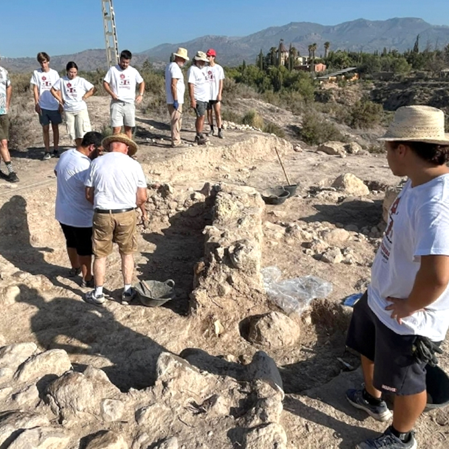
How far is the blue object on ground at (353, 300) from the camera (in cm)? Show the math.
Endpoints: (342, 304), (363, 293)
Physical size ≈ 22.1 cm
Size in pixels = √((363 - 342)² + (304 - 293)²) = 24 px
Focal length ≈ 410 px
Depth = focal length × physical size / size in pixels = 410 × 22.1 / 24 = 377.5 cm
